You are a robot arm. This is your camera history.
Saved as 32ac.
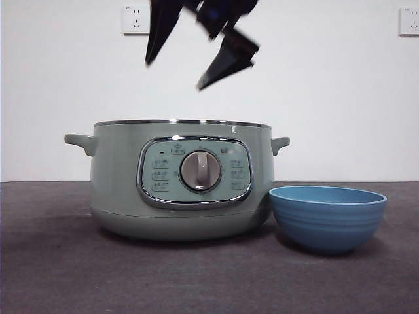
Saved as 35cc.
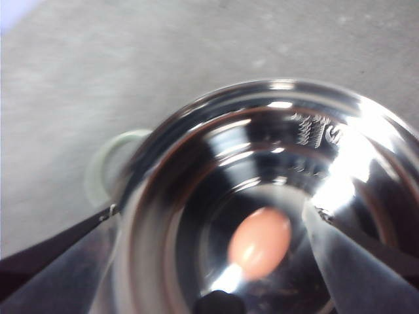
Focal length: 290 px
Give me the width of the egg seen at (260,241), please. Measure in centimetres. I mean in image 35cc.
5.5 cm
